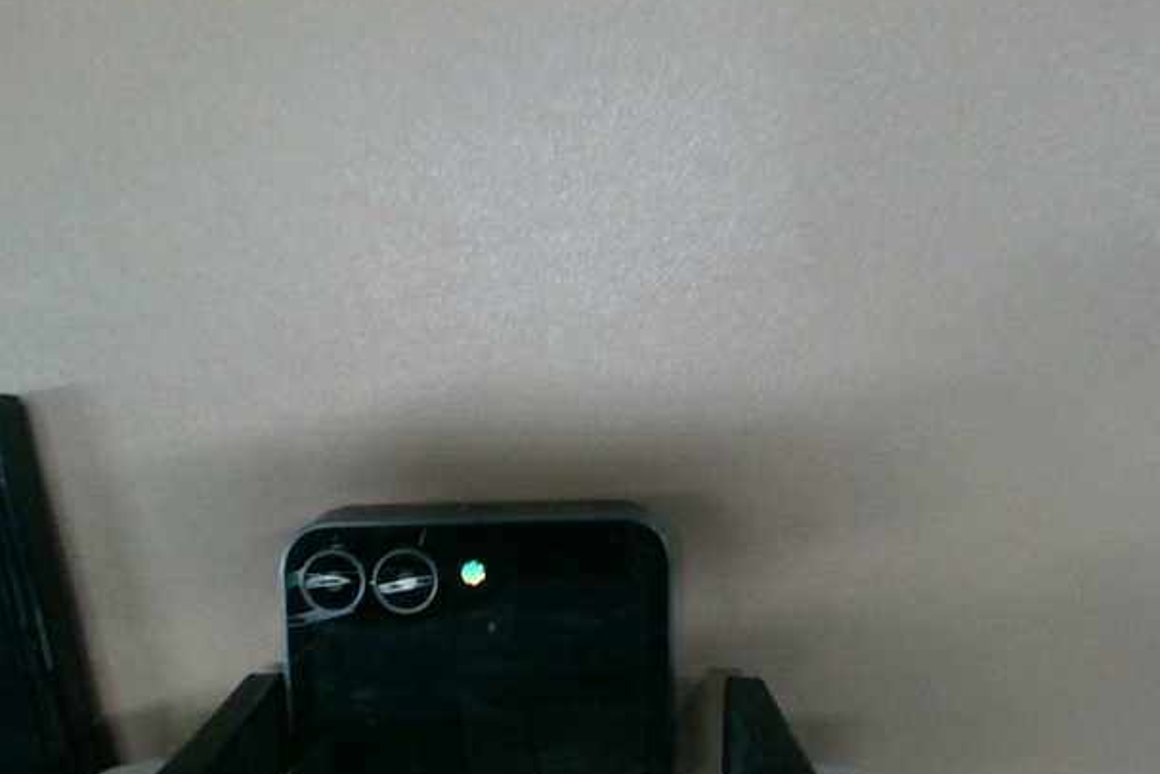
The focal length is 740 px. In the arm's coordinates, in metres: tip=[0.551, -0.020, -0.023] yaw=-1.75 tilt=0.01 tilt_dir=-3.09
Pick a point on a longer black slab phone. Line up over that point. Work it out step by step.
Longer black slab phone: pixel (478, 664)
Going straight down, the gripper lands at: (508, 693)
Error right in the picture ~ -0.003 m
Error up in the picture ~ 0.019 m
Picture right, in the arm's axes = (cos(yaw), sin(yaw)) = (cos(-1.75), sin(-1.75)) = (-0.178, -0.984)
Picture up, in the arm's axes = (-sin(yaw), cos(yaw)) = (0.984, -0.178)
Move = error right * picture right + error up * picture up = -0.003 * (-0.178, -0.984) + 0.019 * (0.984, -0.178) = (0.019, 0.000) m
Target = tip + move = (0.551, -0.020) + (0.019, 0.000) = (0.570, -0.020) m
Distance to move = sqrt(0.019**2 + 0.000**2) = 0.019 m
Lined up before the move (within 0.02 m)? 0.019 < 0.02, so yes
